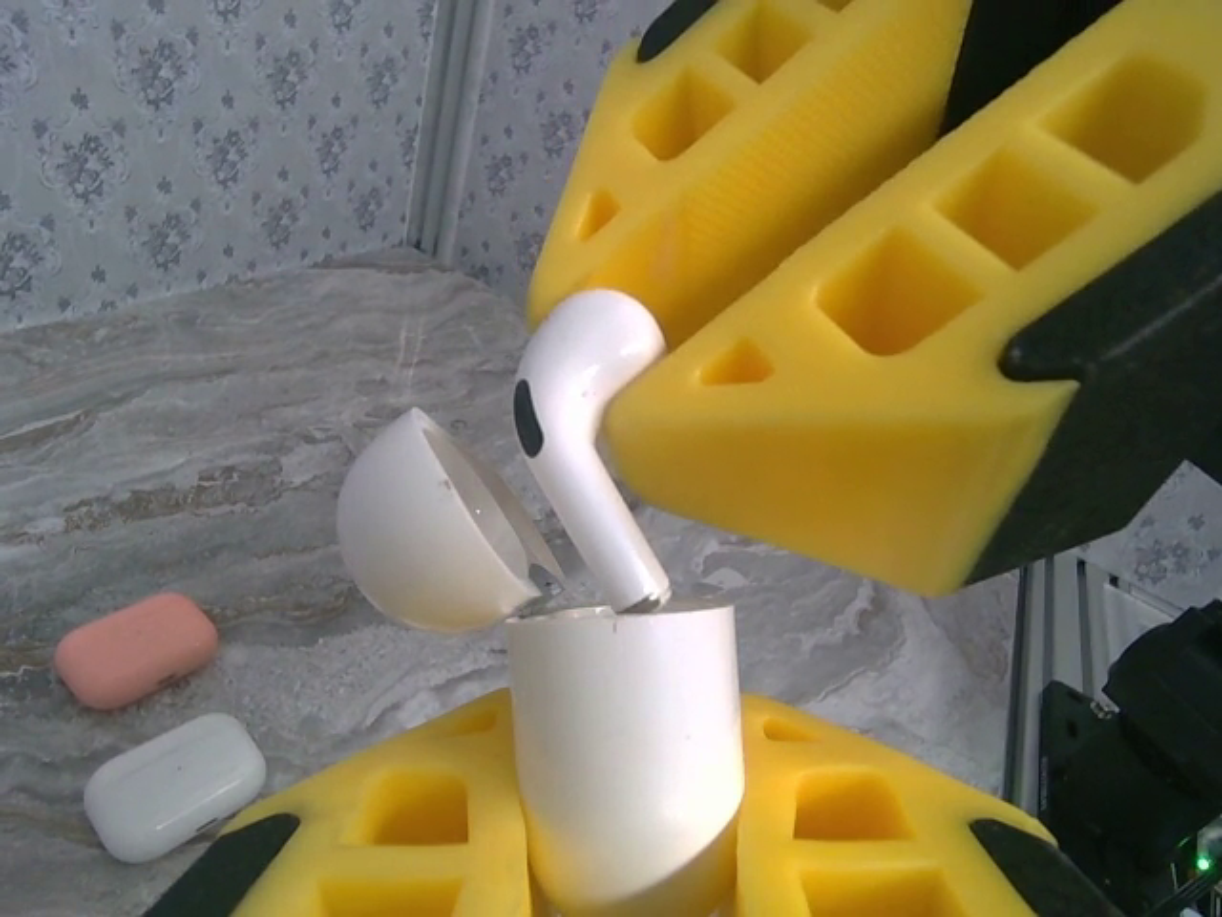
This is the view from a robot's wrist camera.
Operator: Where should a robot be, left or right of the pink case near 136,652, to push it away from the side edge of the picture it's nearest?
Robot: left
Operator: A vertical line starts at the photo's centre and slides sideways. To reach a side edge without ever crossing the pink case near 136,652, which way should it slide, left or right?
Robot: right
